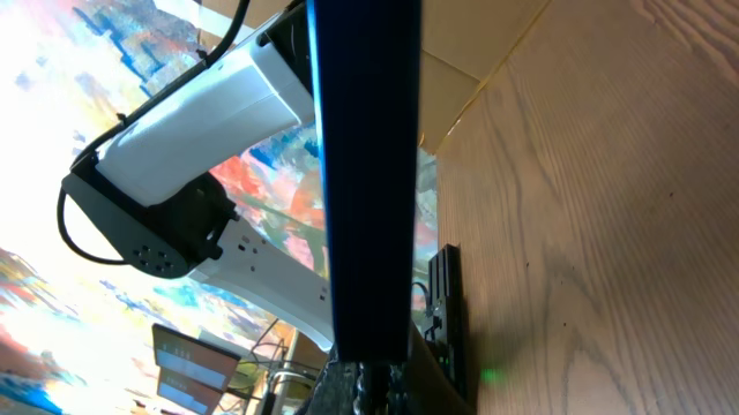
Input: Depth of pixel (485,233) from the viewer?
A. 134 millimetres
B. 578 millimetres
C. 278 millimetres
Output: B.
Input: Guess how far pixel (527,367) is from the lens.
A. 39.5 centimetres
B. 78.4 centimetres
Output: A.
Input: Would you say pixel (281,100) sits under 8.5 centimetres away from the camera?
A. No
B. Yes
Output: A.
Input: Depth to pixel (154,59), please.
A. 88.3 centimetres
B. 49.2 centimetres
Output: A.
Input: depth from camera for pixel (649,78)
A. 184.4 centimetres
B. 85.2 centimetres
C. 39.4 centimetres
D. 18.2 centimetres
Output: C.
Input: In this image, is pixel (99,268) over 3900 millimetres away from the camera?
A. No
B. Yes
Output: A.
